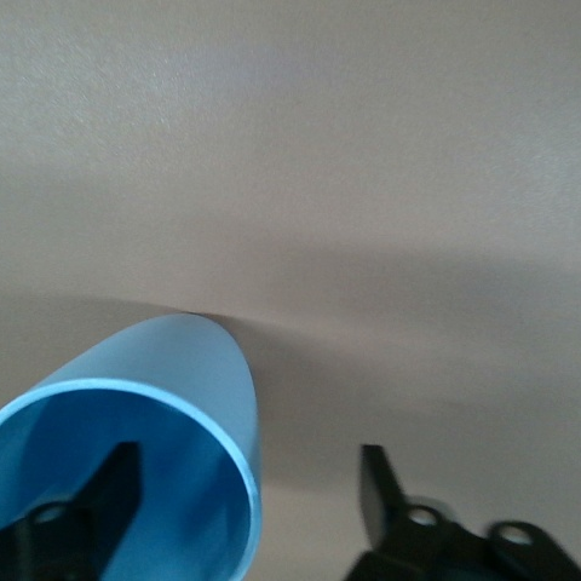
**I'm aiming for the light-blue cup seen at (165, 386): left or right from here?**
Left

